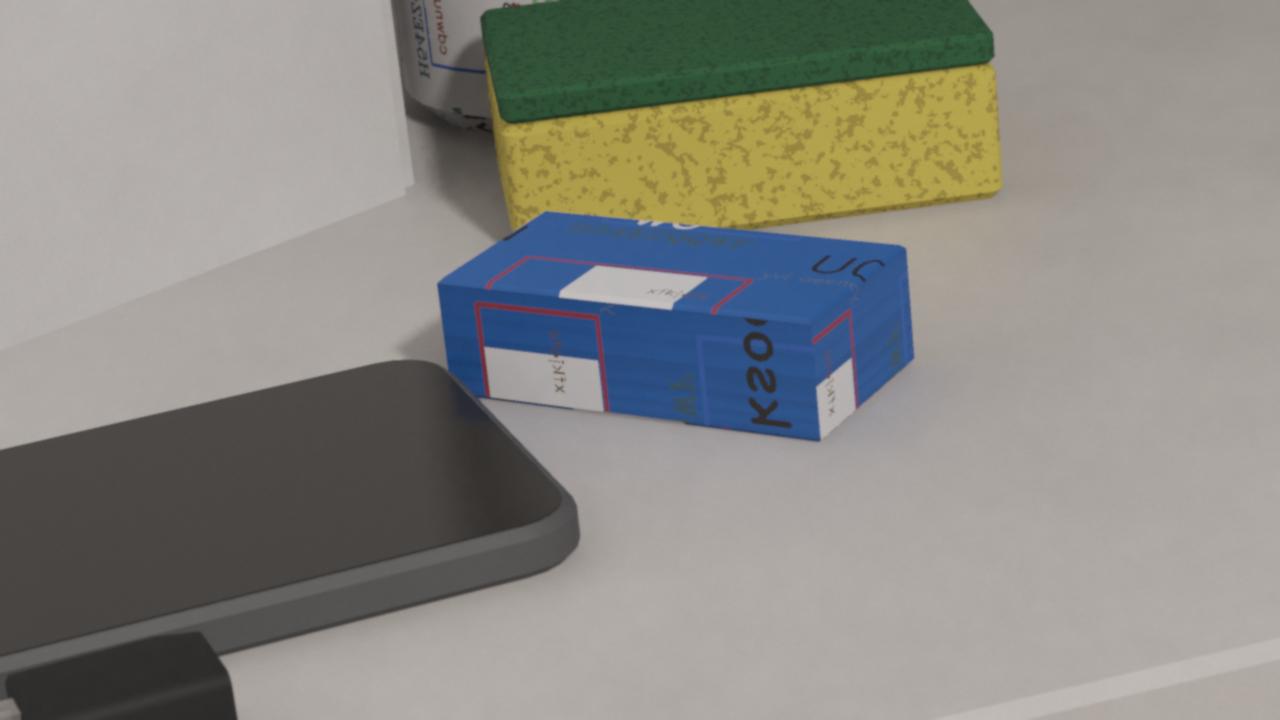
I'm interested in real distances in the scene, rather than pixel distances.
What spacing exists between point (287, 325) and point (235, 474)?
84mm

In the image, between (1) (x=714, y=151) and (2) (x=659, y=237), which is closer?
(2) (x=659, y=237)

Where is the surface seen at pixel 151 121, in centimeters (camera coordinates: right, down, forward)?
(-8.8, -4.3, 59.2)

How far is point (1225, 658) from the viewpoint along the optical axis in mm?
430

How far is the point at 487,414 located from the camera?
0.509 meters

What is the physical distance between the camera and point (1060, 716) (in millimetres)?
424

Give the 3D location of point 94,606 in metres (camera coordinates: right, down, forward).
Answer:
(-0.076, 0.034, 0.458)

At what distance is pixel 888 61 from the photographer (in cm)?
58.8

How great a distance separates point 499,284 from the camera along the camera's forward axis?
52.6 centimetres

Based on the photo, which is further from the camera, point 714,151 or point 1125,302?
point 714,151

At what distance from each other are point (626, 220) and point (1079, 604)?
0.132 m

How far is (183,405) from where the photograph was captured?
1.793 feet

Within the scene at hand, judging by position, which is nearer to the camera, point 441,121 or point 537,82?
point 537,82

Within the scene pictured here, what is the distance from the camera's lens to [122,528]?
48.2cm

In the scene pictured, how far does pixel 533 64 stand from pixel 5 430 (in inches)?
4.75

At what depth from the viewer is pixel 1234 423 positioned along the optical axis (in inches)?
19.58

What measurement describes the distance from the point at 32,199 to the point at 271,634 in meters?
0.148
